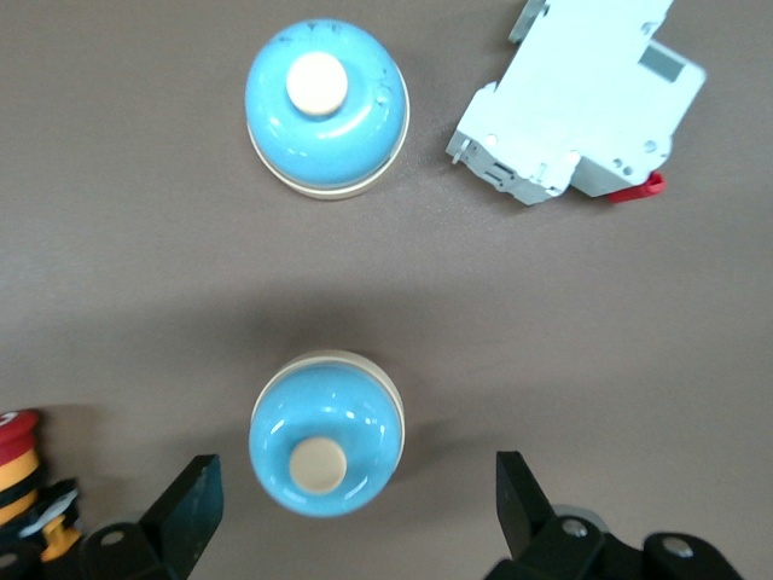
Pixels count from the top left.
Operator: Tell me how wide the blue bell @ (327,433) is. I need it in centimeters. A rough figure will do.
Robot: 6 centimeters
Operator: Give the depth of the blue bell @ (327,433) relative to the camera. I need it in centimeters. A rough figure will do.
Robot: 17 centimeters
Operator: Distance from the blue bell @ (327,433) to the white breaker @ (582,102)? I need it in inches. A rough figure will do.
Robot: 6 inches
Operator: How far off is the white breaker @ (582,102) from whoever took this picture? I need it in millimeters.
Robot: 156 millimeters
